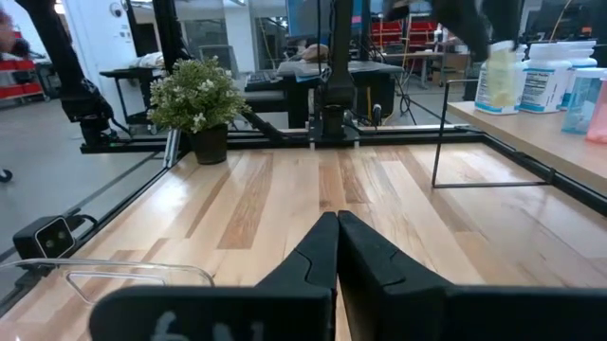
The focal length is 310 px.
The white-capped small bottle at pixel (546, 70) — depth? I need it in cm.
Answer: It's 37.3 cm away.
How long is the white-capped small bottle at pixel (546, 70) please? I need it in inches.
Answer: It measures roughly 3.3 in.
